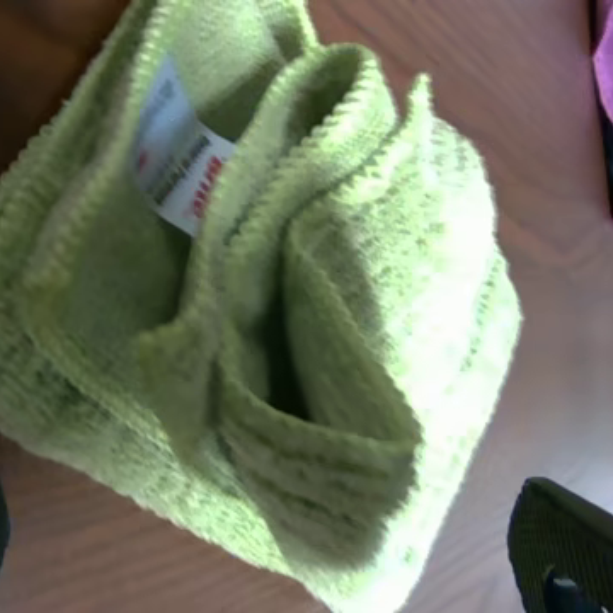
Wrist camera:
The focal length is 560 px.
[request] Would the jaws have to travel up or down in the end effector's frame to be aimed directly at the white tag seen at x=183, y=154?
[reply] up
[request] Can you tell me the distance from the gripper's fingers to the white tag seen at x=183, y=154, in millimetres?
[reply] 66 mm
